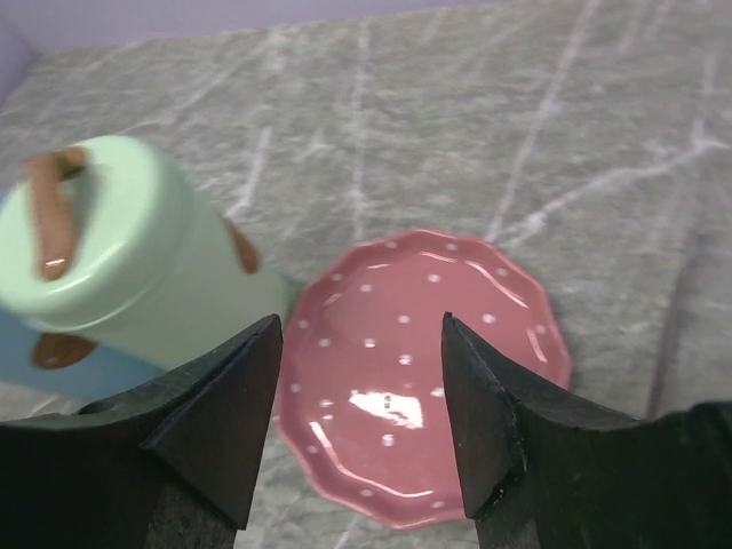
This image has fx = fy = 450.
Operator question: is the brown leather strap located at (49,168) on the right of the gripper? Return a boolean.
False

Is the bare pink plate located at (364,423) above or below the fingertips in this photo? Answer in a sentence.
In the photo, the bare pink plate located at (364,423) is below the fingertips.

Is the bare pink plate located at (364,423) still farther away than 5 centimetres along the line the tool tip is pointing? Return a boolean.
False

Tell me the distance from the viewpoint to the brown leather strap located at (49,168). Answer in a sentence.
The range from the camera to the brown leather strap located at (49,168) is 21.2 centimetres.

